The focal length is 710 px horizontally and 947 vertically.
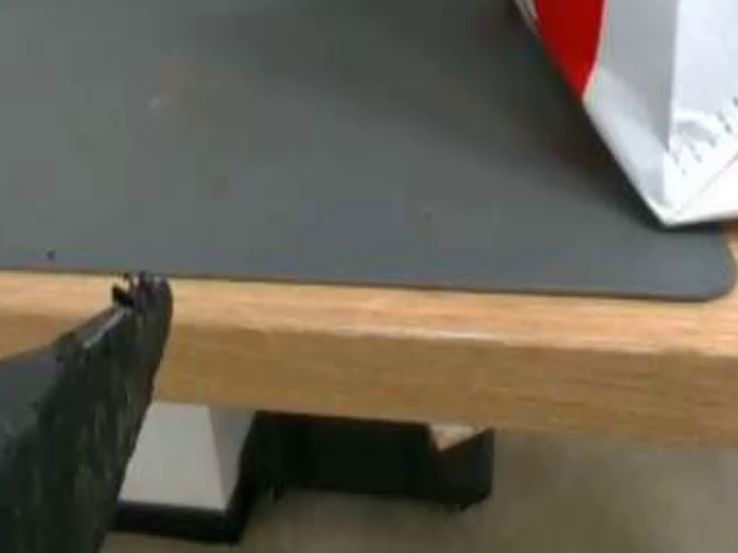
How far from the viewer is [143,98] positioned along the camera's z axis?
0.35 m

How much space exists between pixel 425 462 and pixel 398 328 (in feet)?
3.52

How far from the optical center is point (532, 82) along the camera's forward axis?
32.3 centimetres

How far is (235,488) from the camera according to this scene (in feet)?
4.13

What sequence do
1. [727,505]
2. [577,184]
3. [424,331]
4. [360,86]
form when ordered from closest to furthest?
1. [424,331]
2. [577,184]
3. [360,86]
4. [727,505]

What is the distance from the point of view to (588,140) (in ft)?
0.89

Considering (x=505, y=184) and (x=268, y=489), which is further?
(x=268, y=489)

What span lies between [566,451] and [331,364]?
121.5 centimetres

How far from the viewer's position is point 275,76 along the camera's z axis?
35.7 cm

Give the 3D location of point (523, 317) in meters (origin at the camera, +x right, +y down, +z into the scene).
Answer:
(0.043, 0.008, 0.192)

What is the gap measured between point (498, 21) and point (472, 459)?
896 mm

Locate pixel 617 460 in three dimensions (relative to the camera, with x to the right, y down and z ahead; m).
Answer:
(0.475, 0.262, 1.307)

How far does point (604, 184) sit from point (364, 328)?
102 millimetres

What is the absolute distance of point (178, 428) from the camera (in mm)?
1193

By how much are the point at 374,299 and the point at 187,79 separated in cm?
20.3

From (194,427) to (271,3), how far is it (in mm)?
817

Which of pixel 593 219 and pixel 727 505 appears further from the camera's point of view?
pixel 727 505

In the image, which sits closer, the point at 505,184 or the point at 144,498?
the point at 505,184

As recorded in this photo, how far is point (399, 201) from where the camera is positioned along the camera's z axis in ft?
0.81

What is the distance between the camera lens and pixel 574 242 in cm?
21.7

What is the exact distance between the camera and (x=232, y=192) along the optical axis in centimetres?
26.5

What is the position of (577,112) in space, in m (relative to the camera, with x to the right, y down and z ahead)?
(0.088, -0.052, 0.292)

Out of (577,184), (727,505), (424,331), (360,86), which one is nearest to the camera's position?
(424,331)
